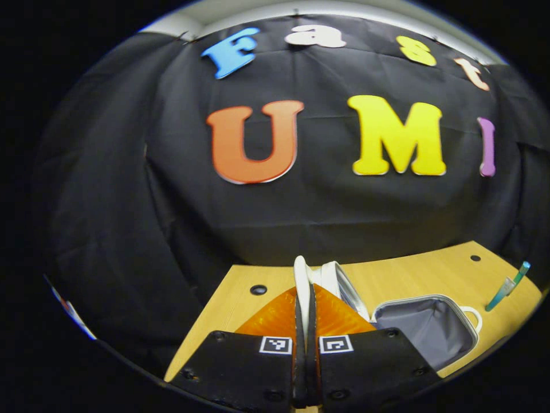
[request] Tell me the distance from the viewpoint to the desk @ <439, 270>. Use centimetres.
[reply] 37.7
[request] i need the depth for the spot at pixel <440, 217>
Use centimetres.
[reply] 45.5
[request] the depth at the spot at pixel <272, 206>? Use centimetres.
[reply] 54.5
